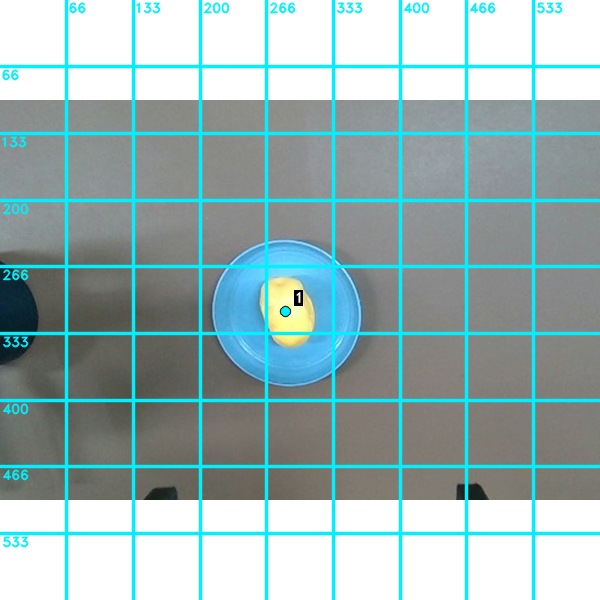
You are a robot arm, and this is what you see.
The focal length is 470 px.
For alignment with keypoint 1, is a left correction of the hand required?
yes
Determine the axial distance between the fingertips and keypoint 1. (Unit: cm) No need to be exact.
Approximately 42 centimetres.
